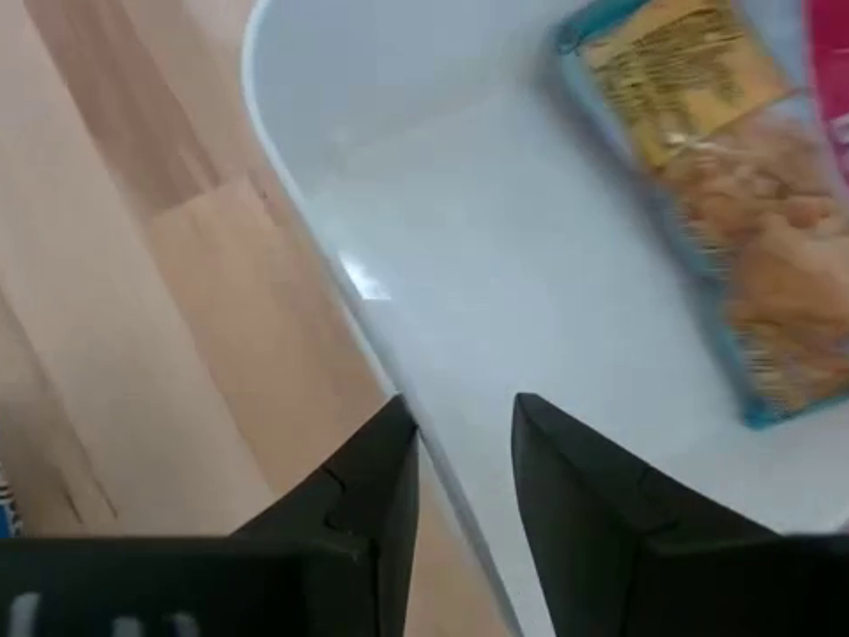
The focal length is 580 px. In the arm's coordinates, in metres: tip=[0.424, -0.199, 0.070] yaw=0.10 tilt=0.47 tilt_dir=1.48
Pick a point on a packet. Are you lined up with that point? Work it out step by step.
Packet: at (784, 105)
Going straight down, the gripper lands at: (421, 406)
Gap right in the image ~ 0.098 m
Gap up in the image ~ 0.085 m
Image right, in the arm's axes = (cos(yaw), sin(yaw)) = (cos(0.10), sin(0.10)) = (0.995, 0.100)
Image up, in the arm's axes = (-sin(yaw), cos(yaw)) = (-0.100, 0.995)
Move = gap right * image right + gap up * image up = 0.098 * (0.995, 0.100) + 0.085 * (-0.100, 0.995) = (0.089, 0.094) m
Goal = tip + move = (0.424, -0.199) + (0.089, 0.094) = (0.513, -0.105) m
Distance to move = sqrt(0.089**2 + 0.094**2) = 0.129 m
Lined up (within 0.02 m)? 0.129 >= 0.02, so no
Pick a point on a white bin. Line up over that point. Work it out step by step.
White bin: at (462, 191)
Going straight down, the gripper lands at: (421, 406)
Gap right in the image ~ 0.013 m
Gap up in the image ~ 0.069 m
Image right, in the arm's axes = (cos(yaw), sin(yaw)) = (cos(0.10), sin(0.10)) = (0.995, 0.100)
Image up, in the arm's axes = (-sin(yaw), cos(yaw)) = (-0.100, 0.995)
Move = gap right * image right + gap up * image up = 0.013 * (0.995, 0.100) + 0.069 * (-0.100, 0.995) = (0.006, 0.070) m
Goal = tip + move = (0.424, -0.199) + (0.006, 0.070) = (0.430, -0.129) m
Distance to move = sqrt(0.006**2 + 0.070**2) = 0.070 m
Lined up before moving (within 0.02 m)? 0.070 >= 0.02, so no
